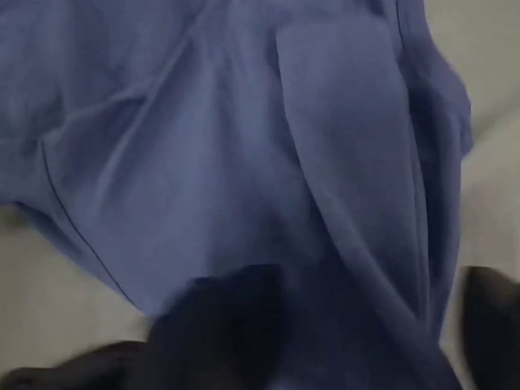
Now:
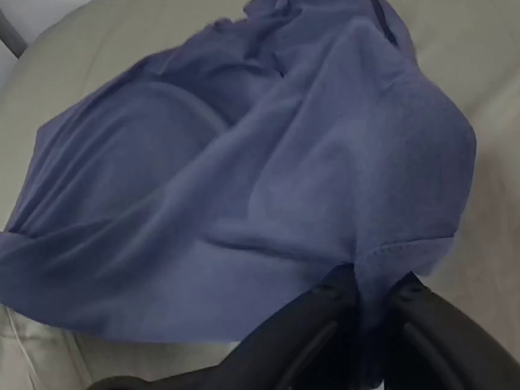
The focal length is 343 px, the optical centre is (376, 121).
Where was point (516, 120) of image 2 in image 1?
out of view
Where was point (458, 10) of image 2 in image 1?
out of view
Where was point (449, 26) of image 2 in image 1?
out of view
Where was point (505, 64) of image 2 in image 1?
out of view
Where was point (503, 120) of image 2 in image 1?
out of view
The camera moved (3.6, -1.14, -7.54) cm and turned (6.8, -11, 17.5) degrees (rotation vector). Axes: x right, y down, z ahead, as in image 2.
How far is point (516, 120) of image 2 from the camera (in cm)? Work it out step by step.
Same point in image 1: out of view, so can't triangulate
Estimated depth ≈ 23.0 cm
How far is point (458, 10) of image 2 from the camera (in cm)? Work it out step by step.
Same point in image 1: out of view, so can't triangulate
Estimated depth ≈ 31.2 cm
